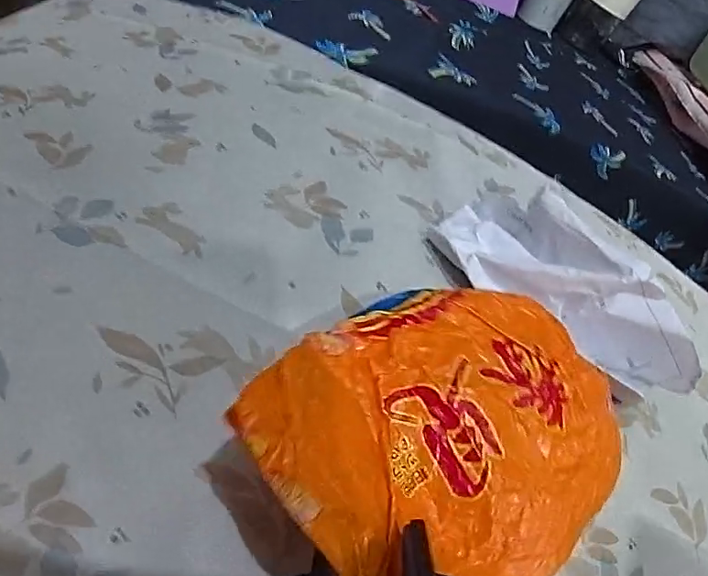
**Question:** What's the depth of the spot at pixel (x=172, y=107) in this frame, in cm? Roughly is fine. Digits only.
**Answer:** 24

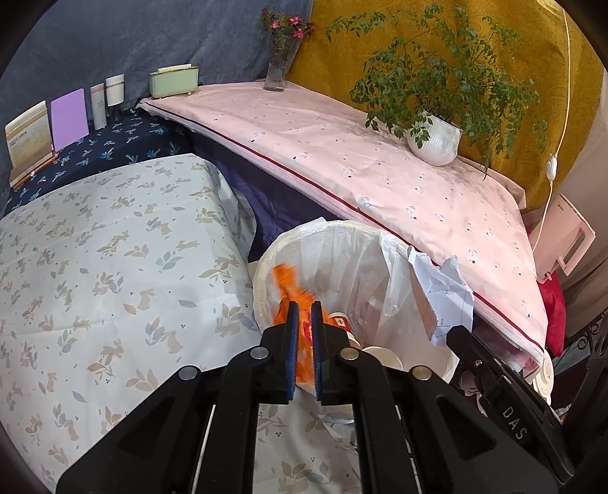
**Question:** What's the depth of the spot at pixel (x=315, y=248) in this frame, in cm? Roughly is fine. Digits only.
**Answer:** 33

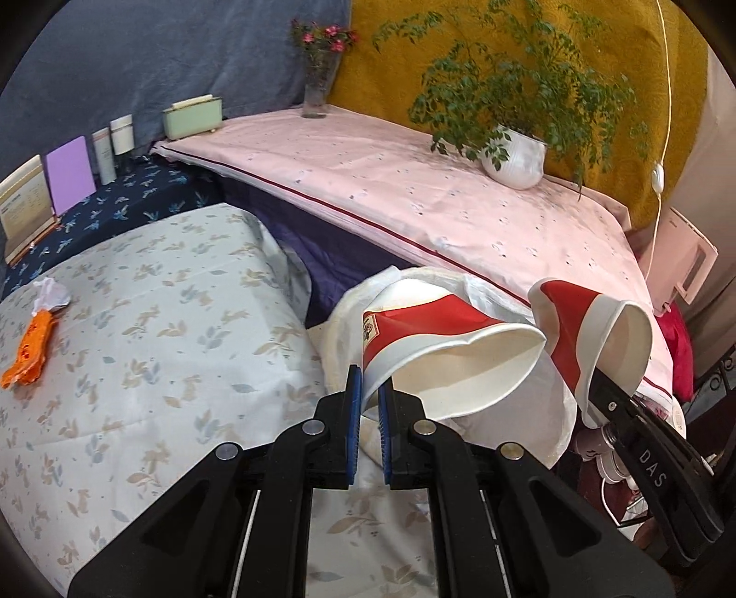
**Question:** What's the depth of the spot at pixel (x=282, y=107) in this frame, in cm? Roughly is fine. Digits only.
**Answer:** 97

